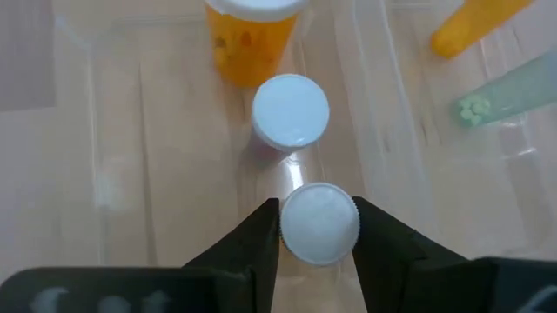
For alignment with the white cap at pixel column 319, row 223, what lateral step should the arm take?
Right 0.2 centimetres
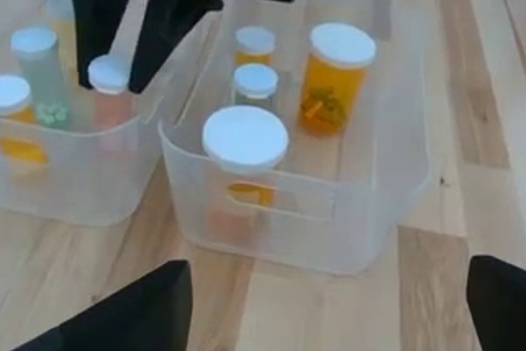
For alignment with the small bottle at pixel column 105, row 79, what lateral step should the arm take?
a) left 11.0 centimetres
b) right 11.0 centimetres
a
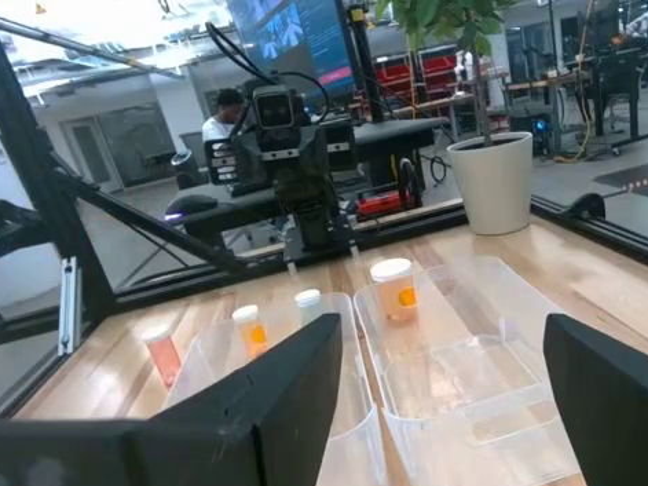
For alignment with the bin at pixel column 457, row 360, what lateral step should the arm take?
a) left 4.8 centimetres
b) right 4.8 centimetres
b
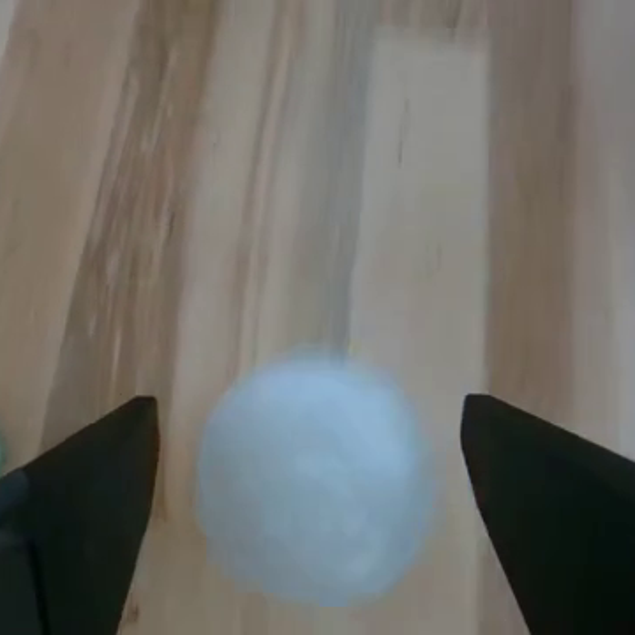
For alignment with the white-capped bottle at pixel column 314, row 477, what lateral step should the arm take?
Right 0.3 centimetres
